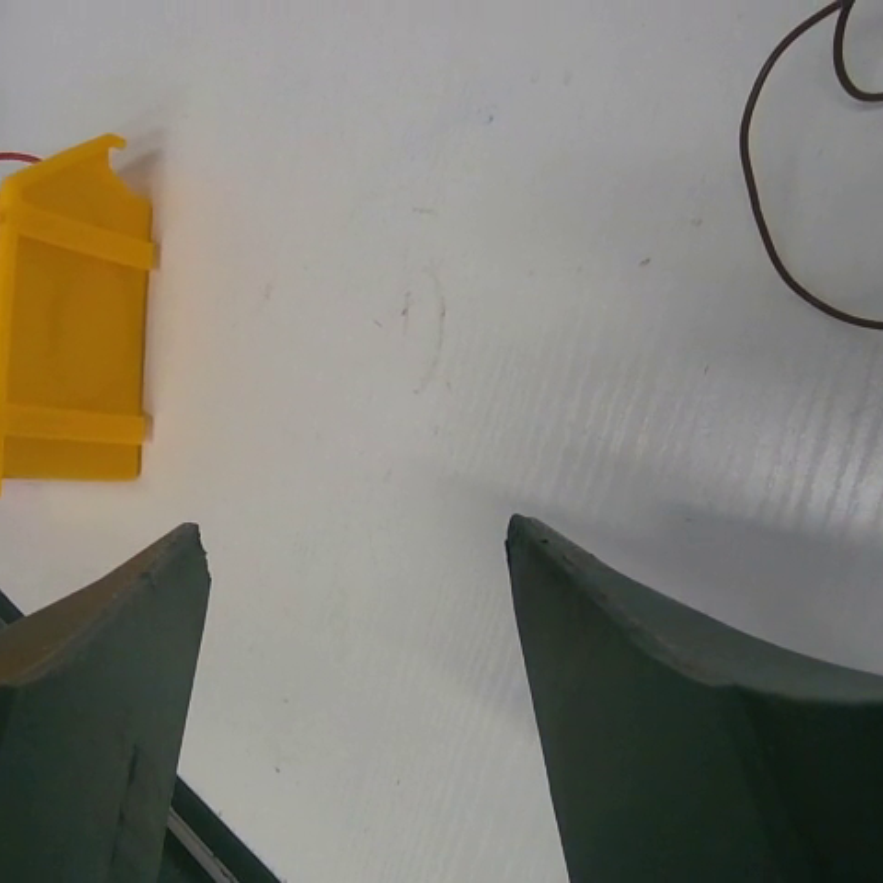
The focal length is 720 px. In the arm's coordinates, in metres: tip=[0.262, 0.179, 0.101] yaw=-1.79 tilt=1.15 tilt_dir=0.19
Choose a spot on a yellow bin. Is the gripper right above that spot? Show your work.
Yellow bin: at (54, 412)
Going straight down, the gripper lands at: (558, 533)
Gap right in the image ≈ -0.215 m
Gap up in the image ≈ 0.053 m
Image right, in the arm's axes = (cos(yaw), sin(yaw)) = (cos(-1.79), sin(-1.79)) = (-0.217, -0.976)
Image up, in the arm's axes = (-sin(yaw), cos(yaw)) = (0.976, -0.217)
Move = gap right × image right + gap up × image up = -0.215 × (-0.217, -0.976) + 0.053 × (0.976, -0.217) = (0.098, 0.198) m
Goal = tip + move = (0.262, 0.179) + (0.098, 0.198) = (0.360, 0.377) m
Distance to move = √(0.098² + 0.198²) = 0.221 m
Lined up (within 0.02 m)? 0.221 ≥ 0.02, so no
